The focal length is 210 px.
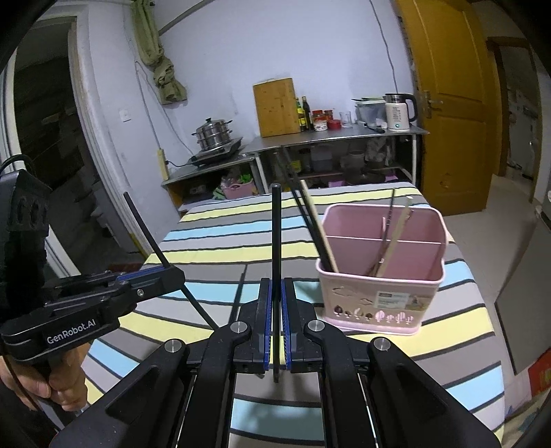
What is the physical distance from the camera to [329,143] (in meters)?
1.450

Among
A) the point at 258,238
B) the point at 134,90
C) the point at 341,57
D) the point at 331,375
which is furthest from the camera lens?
the point at 341,57

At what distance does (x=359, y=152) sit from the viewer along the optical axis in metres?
1.442

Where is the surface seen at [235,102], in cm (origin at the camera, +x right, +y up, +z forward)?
(-30.4, 102.1, 144.8)

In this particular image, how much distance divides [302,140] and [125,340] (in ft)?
4.166

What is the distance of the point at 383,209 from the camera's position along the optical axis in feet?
0.795

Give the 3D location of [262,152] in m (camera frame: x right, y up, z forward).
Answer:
(-0.074, 0.506, 1.311)

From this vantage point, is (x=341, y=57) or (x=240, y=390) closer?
(x=240, y=390)

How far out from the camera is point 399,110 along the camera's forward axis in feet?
2.986

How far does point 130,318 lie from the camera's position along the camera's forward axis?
1.179 feet

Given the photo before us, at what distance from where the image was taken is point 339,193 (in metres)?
0.580

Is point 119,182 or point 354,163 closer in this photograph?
point 119,182

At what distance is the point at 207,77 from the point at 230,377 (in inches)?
74.24

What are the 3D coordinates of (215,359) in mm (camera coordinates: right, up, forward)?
(-20, -43, 60)

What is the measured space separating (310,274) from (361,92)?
5.071 ft

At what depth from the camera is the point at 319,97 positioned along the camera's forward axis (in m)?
1.332

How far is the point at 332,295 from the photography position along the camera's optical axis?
0.238 meters

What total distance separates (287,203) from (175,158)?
137.4 cm

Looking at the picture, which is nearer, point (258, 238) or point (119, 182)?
point (258, 238)

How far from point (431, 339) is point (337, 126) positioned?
145.1 centimetres

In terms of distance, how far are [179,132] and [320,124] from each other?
1.179 metres

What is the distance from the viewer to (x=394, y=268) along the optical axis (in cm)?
22.3

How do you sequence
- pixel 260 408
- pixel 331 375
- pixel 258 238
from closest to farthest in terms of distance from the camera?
pixel 331 375 → pixel 260 408 → pixel 258 238
